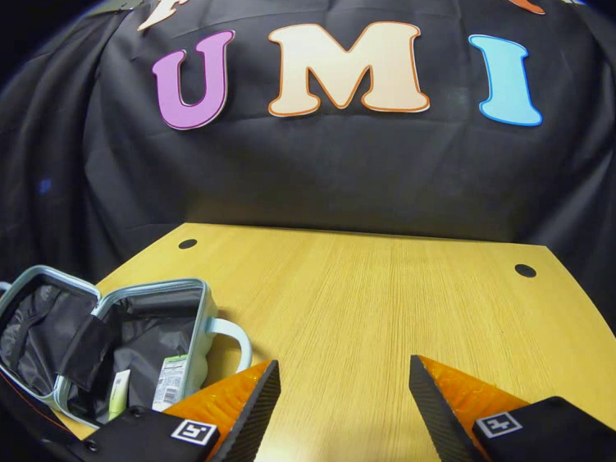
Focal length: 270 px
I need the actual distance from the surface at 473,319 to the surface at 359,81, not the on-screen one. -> Straight line: 62.3 cm.
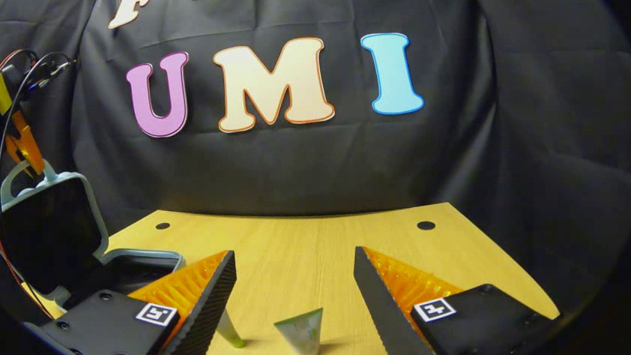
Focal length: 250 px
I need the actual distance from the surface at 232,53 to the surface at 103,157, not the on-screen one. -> Straight line: 77.6 cm.
